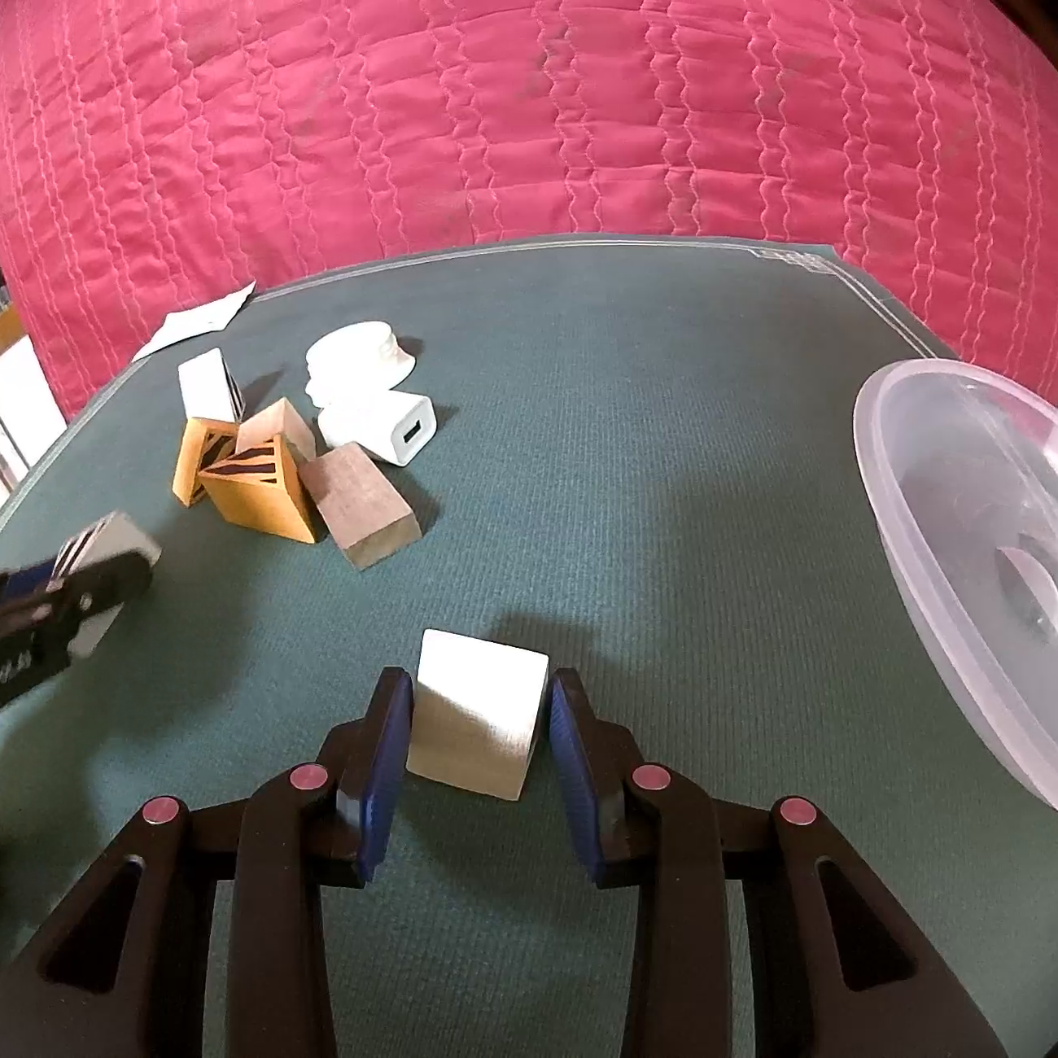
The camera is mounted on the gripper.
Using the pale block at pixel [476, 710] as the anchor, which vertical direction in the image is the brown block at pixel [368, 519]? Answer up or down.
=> Up.
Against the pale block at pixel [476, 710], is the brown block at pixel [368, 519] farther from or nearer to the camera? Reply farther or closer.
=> Farther.
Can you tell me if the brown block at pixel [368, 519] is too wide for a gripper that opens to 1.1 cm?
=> Yep.
